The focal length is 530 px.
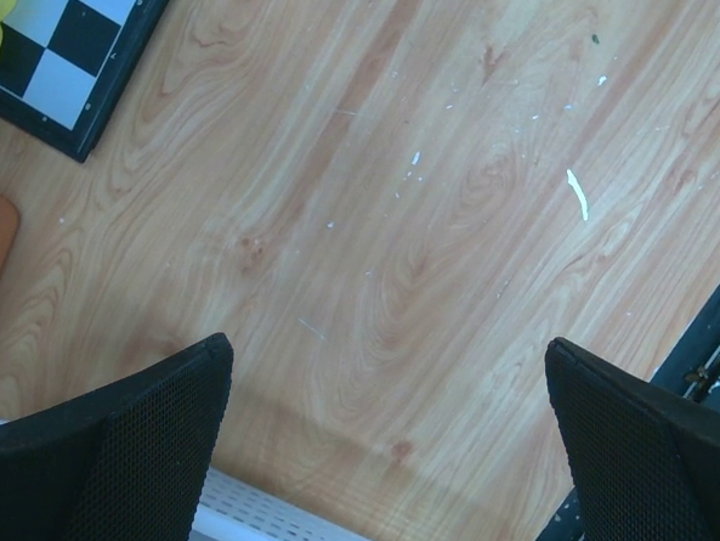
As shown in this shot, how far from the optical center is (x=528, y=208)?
334 mm

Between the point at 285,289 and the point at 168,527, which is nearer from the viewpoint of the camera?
the point at 168,527

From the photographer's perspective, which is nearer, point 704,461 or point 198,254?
point 704,461

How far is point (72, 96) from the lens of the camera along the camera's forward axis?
0.34 meters

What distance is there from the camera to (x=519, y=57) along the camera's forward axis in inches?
12.77

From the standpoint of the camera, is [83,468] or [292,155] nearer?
[83,468]

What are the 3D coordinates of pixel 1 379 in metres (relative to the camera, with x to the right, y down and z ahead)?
(-0.255, 0.078, 0.384)

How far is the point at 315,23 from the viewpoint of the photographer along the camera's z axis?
334 mm

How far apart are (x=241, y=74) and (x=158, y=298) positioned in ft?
0.52

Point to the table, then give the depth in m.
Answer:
(412, 199), 0.341 m

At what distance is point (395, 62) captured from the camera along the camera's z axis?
33.2cm

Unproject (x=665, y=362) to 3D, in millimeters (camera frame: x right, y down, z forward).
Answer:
(206, 62, 339)

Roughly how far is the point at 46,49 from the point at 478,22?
268 millimetres

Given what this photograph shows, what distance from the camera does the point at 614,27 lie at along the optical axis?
0.32 m

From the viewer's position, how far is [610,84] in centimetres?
32.1

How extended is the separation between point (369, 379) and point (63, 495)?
0.953ft

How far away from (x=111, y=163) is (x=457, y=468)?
1.027 feet

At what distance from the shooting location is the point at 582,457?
0.12m
